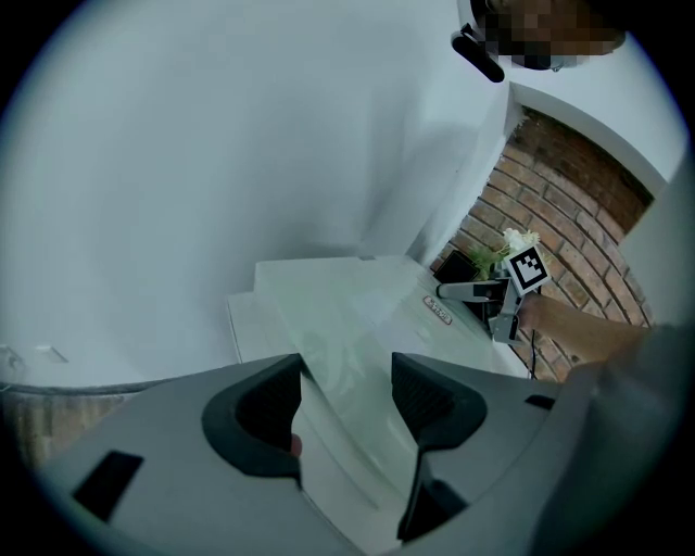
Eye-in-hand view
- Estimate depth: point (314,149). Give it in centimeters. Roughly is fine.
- 27 centimeters
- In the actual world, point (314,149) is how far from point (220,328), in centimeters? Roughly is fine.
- 54 centimeters
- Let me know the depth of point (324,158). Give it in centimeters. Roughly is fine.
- 29 centimeters
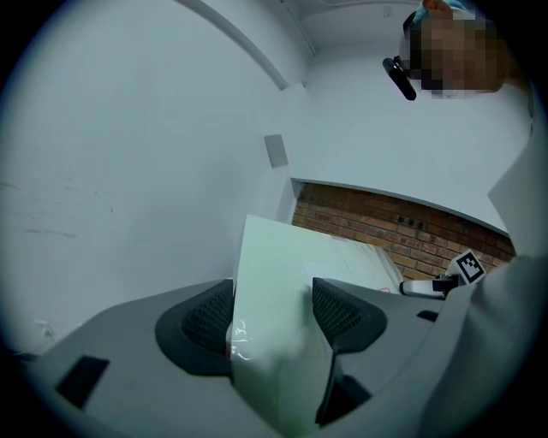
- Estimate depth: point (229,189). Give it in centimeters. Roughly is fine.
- 75 centimeters
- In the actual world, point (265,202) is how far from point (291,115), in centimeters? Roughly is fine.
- 70 centimeters
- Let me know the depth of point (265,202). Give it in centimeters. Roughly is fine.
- 98 centimeters
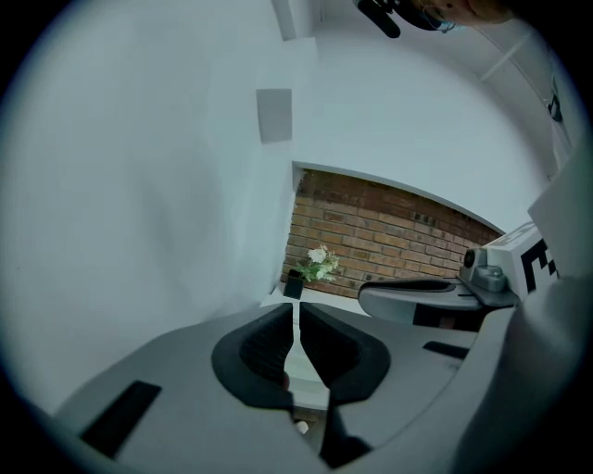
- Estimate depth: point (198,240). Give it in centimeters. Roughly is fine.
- 38 centimeters
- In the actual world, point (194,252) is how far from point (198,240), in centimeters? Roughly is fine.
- 4 centimeters
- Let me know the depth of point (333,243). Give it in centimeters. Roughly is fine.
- 80 centimeters
